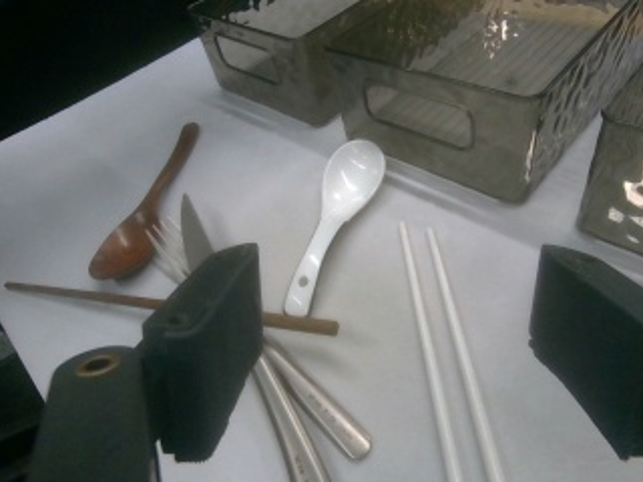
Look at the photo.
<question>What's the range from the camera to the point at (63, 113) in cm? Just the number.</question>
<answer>48.9</answer>
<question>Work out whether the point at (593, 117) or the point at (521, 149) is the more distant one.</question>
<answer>point at (593, 117)</answer>
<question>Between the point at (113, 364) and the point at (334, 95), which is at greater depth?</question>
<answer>point at (334, 95)</answer>
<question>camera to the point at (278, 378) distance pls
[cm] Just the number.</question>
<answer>21.9</answer>
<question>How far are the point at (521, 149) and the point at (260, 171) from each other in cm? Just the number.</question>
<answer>19.5</answer>
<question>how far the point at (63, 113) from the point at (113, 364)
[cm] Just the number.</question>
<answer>51.1</answer>
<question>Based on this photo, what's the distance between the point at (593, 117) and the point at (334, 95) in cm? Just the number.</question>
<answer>19.8</answer>
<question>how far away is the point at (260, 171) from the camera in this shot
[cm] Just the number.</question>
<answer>34.8</answer>
